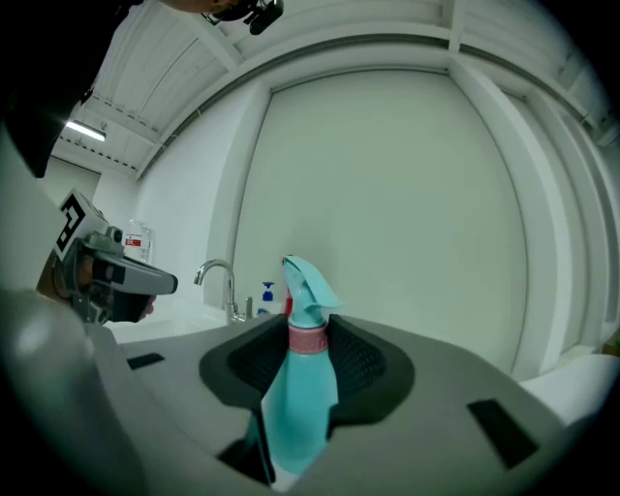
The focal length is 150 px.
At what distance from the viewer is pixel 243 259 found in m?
0.720

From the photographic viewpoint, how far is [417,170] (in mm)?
515

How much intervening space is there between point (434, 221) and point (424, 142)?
412 mm

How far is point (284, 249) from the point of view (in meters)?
0.650

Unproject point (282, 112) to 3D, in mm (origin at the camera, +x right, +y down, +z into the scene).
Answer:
(-211, -994, 867)

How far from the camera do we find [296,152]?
2.406ft

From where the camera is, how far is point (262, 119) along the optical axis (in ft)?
2.802

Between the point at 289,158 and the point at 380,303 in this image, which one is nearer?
the point at 380,303

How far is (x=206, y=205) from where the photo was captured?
0.651 m

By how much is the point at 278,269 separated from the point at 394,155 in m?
0.747

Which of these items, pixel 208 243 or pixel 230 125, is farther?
pixel 230 125

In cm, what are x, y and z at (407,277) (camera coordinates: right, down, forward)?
(35.2, 11.6, 47.3)

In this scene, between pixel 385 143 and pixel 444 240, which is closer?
pixel 444 240

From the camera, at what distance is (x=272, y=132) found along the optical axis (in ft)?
2.772

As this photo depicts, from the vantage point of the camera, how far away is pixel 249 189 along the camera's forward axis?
797 mm

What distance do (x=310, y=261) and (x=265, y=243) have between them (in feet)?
0.797

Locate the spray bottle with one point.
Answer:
[301, 398]

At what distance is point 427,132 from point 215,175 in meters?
1.145
